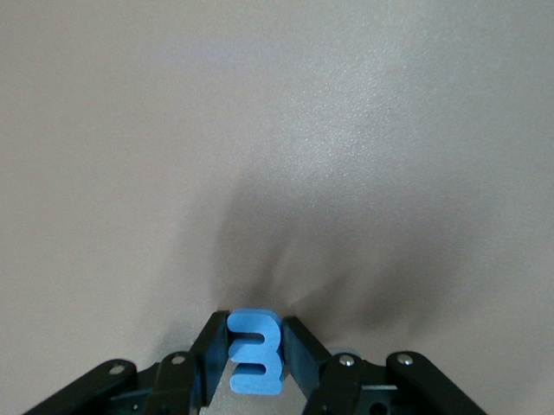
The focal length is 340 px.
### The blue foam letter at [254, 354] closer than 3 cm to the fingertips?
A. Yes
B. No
A

